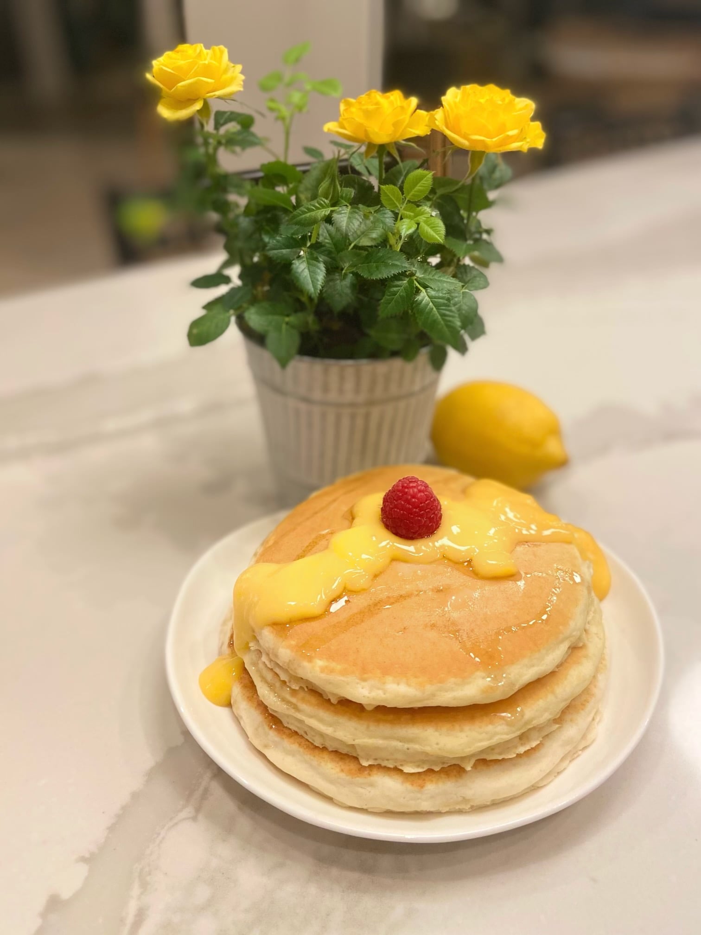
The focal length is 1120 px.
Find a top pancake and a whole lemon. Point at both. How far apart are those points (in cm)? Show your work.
Top pancake: at (426, 613), depth ≈ 45.7 cm
Whole lemon: at (497, 433), depth ≈ 60.8 cm
Offset across the image ≈ 9.2 cm
Depth offset = 60.8 - 45.7 = 15.1 cm
Straight-line distance = √(offset across the image² + depth offset²) = √(9.2² + 15.1²) = 17.7 cm
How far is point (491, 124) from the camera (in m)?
0.466
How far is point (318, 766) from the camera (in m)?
0.446
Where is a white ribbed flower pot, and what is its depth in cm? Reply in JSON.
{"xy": [341, 415], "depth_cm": 56.5}
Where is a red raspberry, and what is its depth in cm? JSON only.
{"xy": [411, 509], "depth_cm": 47.9}
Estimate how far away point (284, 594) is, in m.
0.463
